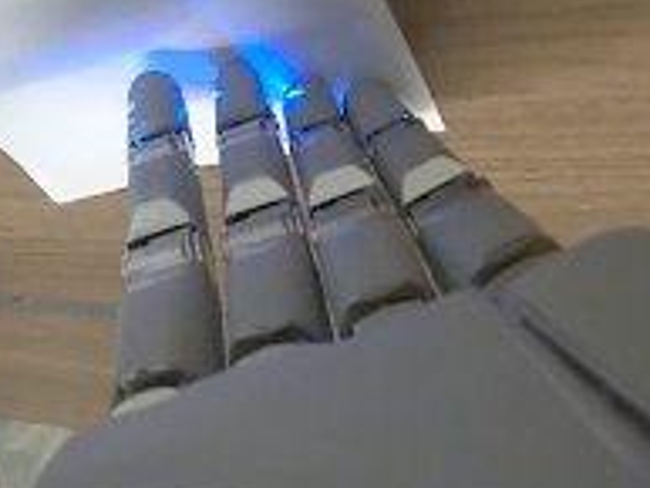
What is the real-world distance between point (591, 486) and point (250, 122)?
0.284ft

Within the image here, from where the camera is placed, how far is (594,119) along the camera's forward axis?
0.162 meters

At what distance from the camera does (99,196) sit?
21.7 centimetres

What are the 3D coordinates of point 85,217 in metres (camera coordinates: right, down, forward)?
(-0.076, -0.008, 0.229)

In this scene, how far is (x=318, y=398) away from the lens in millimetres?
71

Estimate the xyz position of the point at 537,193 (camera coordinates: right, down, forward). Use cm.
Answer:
(4.8, -1.2, 18.5)

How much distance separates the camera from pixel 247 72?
0.489 ft

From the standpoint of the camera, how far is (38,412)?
0.412 meters

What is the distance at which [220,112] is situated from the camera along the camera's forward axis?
14.1 cm

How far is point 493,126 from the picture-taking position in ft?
0.550

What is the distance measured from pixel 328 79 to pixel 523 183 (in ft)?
0.189

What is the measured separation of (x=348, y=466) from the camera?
0.065 metres

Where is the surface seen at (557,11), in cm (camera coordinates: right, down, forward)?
(4.1, -3.9, 14.0)

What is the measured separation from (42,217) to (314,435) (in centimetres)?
19.0

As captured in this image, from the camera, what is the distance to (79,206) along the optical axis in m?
0.224
